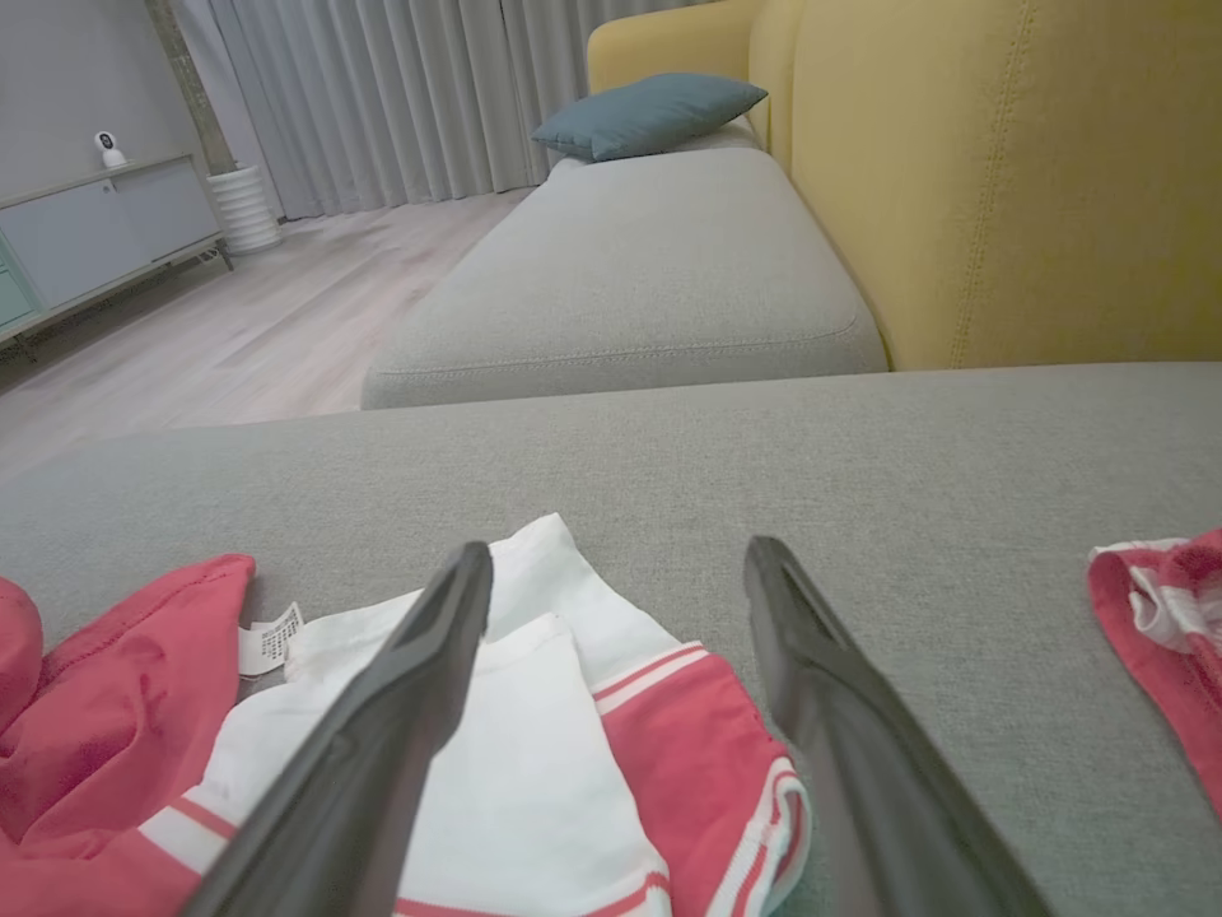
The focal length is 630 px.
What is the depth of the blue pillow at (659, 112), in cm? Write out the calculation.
Actual span ≈ 53.0 cm
Opposite edges: (550, 147), (751, 84)
Span in pixels = sqrt((751 - 550)^2 + (147 - 84)^2) = 211 px
Depth = focal length * actual span / span in pixels = 630 * 53.0 / 211 = 158.2 cm
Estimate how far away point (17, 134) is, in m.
2.188
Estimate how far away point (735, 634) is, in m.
0.242
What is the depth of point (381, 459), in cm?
40.9
